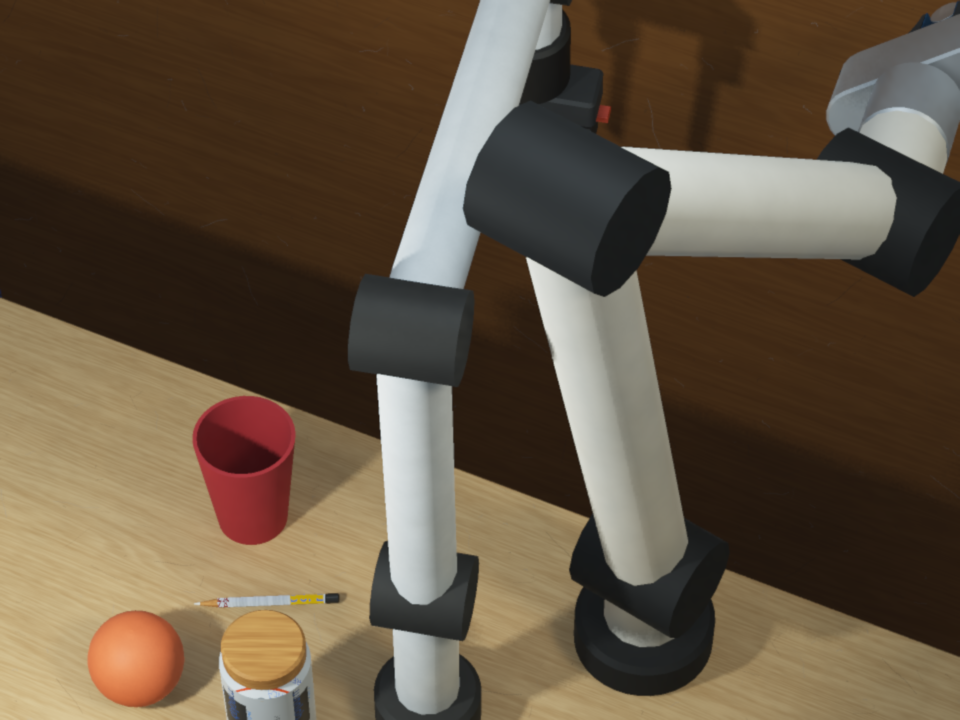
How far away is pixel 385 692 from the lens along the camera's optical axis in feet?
6.129

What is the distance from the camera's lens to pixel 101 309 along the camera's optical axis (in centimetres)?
267.3

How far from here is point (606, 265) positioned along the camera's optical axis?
1409 mm

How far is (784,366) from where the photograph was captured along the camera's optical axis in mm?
2277

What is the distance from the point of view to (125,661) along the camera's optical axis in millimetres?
1854

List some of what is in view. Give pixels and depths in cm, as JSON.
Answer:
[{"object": "jar", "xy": [266, 669], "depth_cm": 178.7}, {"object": "coin", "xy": [943, 13], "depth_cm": 183.7}]

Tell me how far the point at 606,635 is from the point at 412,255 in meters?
0.435

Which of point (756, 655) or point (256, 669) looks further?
point (756, 655)

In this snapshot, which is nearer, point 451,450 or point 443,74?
point 451,450

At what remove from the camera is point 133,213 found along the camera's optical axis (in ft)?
8.298

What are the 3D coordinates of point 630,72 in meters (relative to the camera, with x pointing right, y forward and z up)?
(0.116, 2.098, 0.222)

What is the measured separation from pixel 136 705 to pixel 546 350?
65.5cm

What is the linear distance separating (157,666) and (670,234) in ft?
1.906

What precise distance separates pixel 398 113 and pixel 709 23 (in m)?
0.336

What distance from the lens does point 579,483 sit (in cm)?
253.2

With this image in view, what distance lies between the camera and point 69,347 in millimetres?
2106

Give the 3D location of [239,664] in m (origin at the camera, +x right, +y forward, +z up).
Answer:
(-0.158, 1.789, -0.200)
